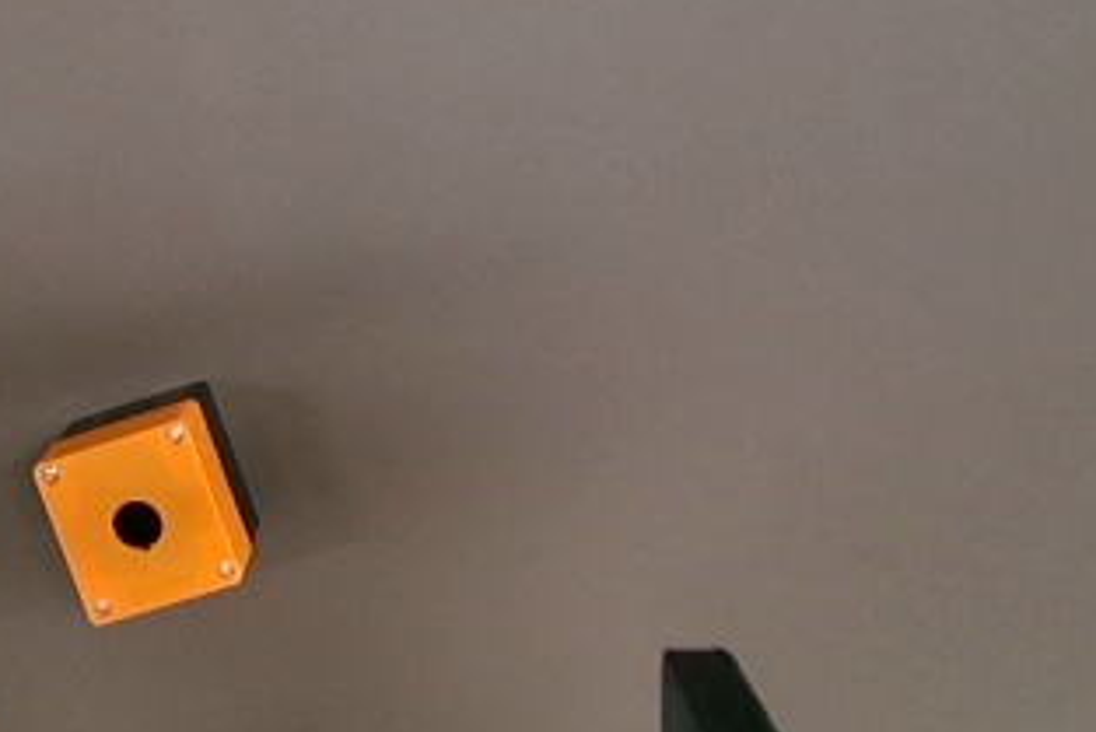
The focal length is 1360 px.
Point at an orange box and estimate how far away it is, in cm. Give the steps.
Location: (141, 485)
Edges: (114, 412), (182, 599)
Apparent size = √((182 − 114)² + (599 − 412)²) = 199 px
Real size ≈ 8.8 cm
Depth = focal length × real size / apparent size = 1360 × 8.8 / 199 = 60.1 cm
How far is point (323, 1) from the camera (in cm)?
61.6
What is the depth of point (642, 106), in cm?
61.4
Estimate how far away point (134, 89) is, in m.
0.627
